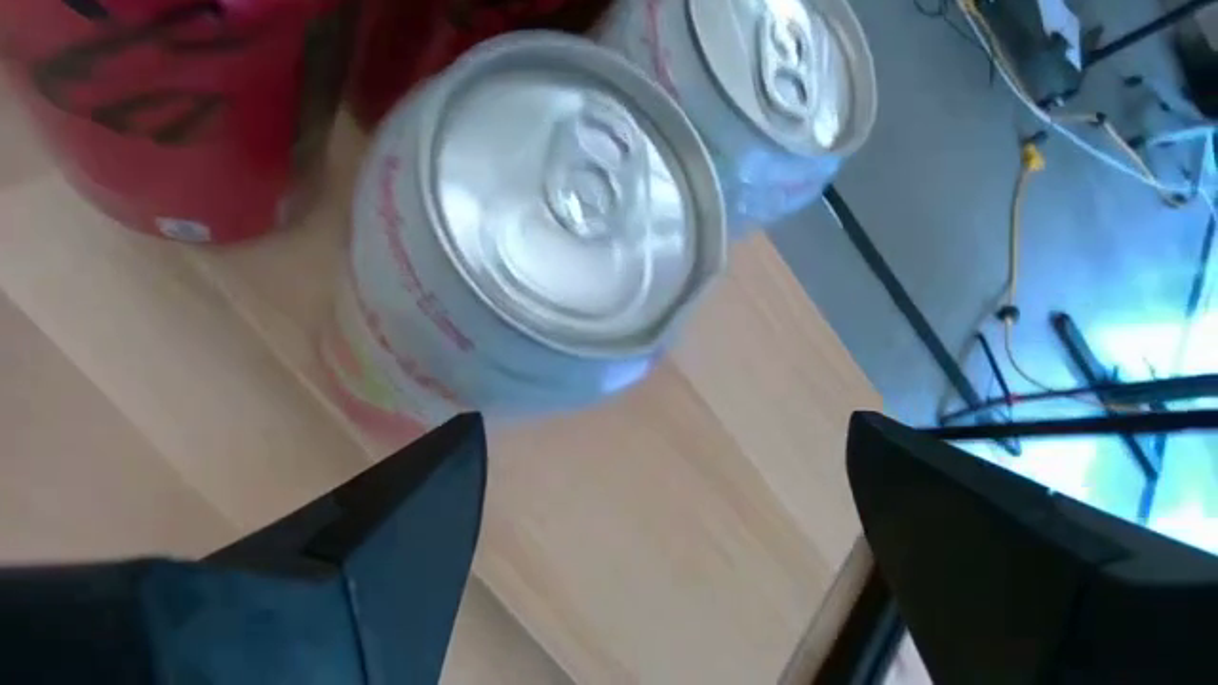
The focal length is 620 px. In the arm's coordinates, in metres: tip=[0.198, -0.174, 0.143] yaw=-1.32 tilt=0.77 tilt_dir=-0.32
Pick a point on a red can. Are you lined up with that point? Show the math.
Red can: at (387, 69)
Going straight down, the gripper lands at: (455, 480)
Offset right in the picture ≈ -0.045 m
Offset up in the picture ≈ 0.135 m
Picture right, in the arm's axes = (cos(yaw), sin(yaw)) = (cos(-1.32), sin(-1.32)) = (0.248, -0.969)
Picture up, in the arm's axes = (-sin(yaw), cos(yaw)) = (0.969, 0.248)
Move = offset right * picture right + offset up * picture up = -0.045 * (0.248, -0.969) + 0.135 * (0.969, 0.248) = (0.120, 0.077) m
Target = tip + move = (0.198, -0.174) + (0.120, 0.077) = (0.318, -0.097) m
Distance to move = sqrt(0.120^2 + 0.077^2) = 0.143 m
Lined up (within 0.02 m)? 0.143 >= 0.02, so no
